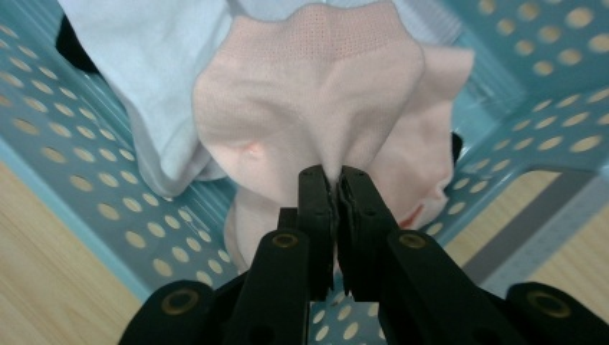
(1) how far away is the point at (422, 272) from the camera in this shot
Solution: 2.3 in
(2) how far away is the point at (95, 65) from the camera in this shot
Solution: 7.1 in
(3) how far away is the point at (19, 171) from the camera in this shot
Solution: 4.2 in
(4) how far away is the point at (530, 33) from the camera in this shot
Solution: 6.2 in
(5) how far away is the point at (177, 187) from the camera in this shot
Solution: 6.2 in
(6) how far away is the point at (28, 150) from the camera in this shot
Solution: 4.4 in
